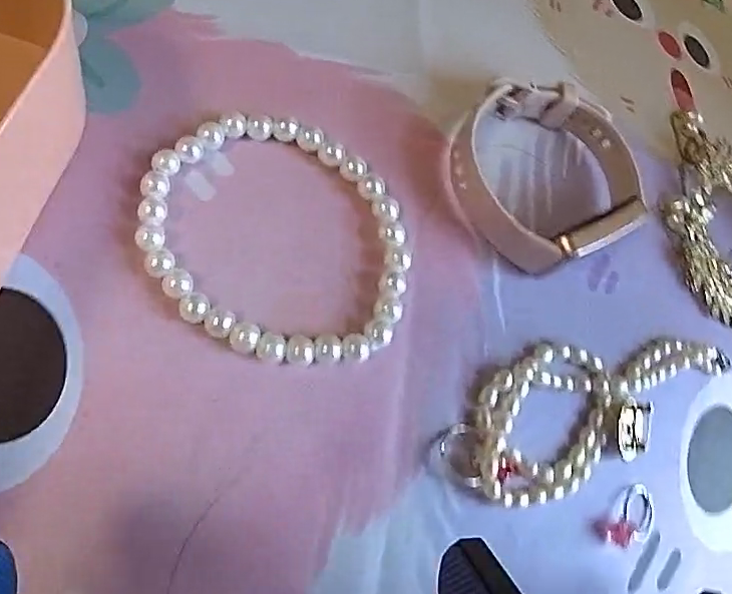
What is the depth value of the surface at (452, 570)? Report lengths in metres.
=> 0.109 m.
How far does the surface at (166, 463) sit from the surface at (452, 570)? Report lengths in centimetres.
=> 7.7 cm.
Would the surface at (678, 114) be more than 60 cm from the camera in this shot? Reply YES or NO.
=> NO.
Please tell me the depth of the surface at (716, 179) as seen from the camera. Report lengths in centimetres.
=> 21.6 cm.
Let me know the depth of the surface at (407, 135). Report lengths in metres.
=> 0.187 m.
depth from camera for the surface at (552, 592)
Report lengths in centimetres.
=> 17.1 cm.
